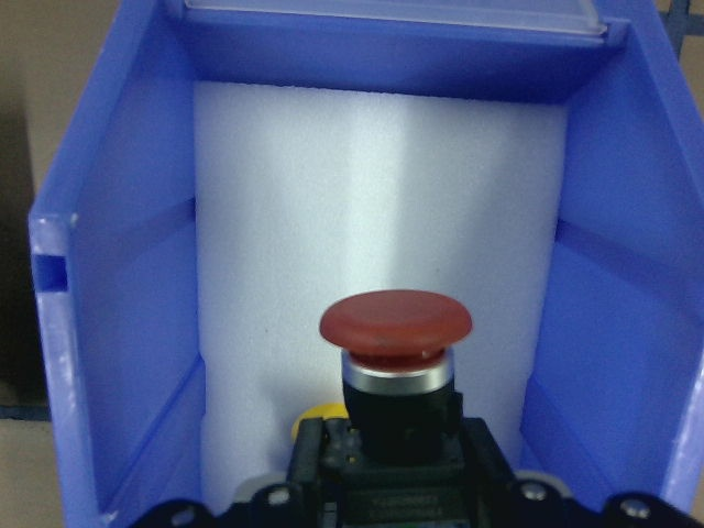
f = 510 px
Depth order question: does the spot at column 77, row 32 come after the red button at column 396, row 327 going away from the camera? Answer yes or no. yes
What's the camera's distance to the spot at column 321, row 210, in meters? approximately 0.246 m
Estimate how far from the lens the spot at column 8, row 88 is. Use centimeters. approximately 26.0 cm
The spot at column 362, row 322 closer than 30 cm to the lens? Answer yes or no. yes
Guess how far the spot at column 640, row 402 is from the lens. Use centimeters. approximately 18.1 cm
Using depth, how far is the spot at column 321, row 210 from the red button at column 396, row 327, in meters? approximately 0.122 m
